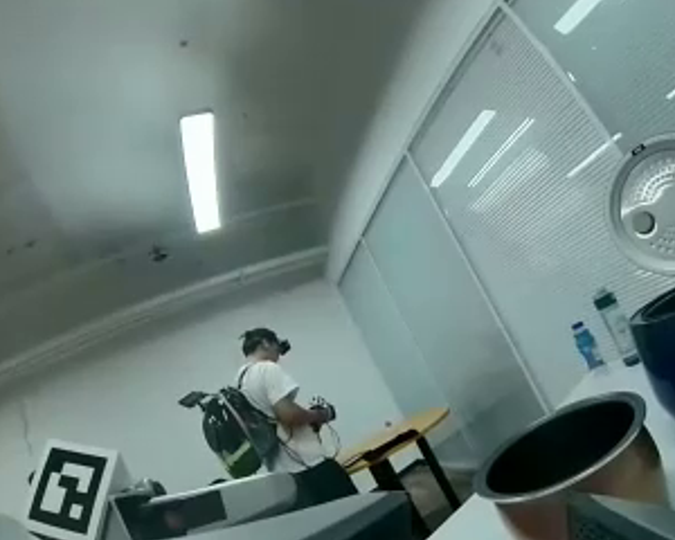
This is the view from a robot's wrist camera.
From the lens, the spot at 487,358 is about 202.1 centimeters away.
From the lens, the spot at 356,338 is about 392.1 centimeters away.
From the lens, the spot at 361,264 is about 341.4 centimeters away.
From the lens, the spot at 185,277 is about 396.8 centimeters away.
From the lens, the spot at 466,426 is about 244.5 centimeters away.
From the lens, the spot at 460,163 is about 186.0 centimeters away.
